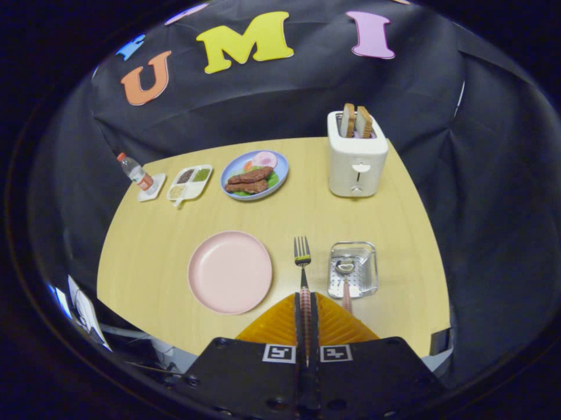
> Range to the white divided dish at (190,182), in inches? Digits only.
22.5
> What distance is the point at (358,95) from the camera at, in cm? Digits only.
55.2
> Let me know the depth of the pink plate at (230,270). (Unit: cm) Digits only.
38.7
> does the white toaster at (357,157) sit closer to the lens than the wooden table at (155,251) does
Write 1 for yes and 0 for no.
1
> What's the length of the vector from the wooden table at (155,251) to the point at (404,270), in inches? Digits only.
25.8
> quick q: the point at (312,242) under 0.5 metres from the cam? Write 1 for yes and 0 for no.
1
